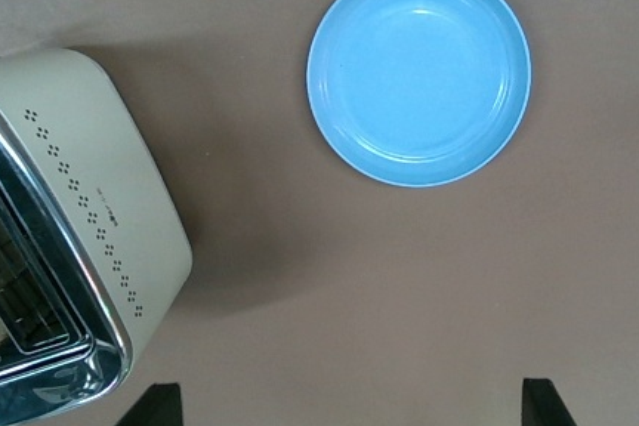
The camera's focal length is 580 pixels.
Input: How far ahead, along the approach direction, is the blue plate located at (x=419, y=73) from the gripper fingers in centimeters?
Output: Approximately 36.9 centimetres.
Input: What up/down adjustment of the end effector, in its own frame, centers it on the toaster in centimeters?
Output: 1.8 centimetres up.
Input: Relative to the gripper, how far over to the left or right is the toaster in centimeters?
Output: 21.2 centimetres to the left.
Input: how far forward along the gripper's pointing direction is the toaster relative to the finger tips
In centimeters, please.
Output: Approximately 20.4 centimetres.
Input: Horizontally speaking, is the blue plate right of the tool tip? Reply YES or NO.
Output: YES.
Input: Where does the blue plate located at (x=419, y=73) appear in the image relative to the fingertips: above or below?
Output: Above.
